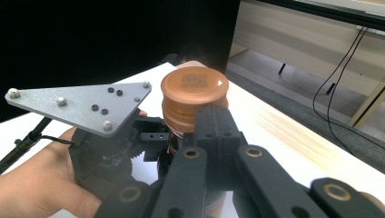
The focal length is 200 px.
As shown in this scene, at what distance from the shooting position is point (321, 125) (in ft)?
4.514

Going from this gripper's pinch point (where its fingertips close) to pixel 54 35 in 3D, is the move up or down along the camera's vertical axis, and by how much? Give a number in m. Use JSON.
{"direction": "up", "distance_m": 0.296}

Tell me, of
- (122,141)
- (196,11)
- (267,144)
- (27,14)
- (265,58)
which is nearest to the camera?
(122,141)

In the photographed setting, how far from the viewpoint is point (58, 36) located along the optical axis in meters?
0.788

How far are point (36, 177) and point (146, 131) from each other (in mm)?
95

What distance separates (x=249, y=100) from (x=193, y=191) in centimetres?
48.1

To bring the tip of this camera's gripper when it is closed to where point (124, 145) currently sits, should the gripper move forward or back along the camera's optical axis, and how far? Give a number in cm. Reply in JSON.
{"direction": "forward", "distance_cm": 5.2}

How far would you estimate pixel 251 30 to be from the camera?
5.023 ft

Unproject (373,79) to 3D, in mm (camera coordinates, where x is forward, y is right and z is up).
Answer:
(1139, 1054, 170)

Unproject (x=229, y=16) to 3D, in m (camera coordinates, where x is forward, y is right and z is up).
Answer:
(1.304, 0.252, 0.616)

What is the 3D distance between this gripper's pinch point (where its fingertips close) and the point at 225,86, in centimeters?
3.1

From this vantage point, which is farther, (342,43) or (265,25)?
(265,25)

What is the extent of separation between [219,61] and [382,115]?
49.80 inches

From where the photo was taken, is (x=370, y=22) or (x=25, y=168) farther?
(x=370, y=22)

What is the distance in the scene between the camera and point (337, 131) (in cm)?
134.8

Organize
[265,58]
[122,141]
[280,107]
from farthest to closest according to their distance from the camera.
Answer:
[265,58] → [280,107] → [122,141]

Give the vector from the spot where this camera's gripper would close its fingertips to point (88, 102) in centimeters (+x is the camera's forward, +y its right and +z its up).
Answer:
(1.5, -7.6, 1.1)

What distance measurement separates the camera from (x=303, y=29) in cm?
126.3

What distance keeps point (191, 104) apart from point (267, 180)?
64 mm

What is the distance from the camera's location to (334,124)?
139.3 centimetres

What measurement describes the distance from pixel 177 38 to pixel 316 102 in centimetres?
118.9

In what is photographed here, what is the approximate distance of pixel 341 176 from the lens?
13.81 inches

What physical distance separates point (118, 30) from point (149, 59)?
250 mm

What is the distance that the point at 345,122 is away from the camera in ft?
4.582

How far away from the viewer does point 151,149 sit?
0.198 metres

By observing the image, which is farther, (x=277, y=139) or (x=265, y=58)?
(x=265, y=58)

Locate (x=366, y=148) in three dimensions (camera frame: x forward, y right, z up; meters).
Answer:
(1.241, 1.103, -0.252)
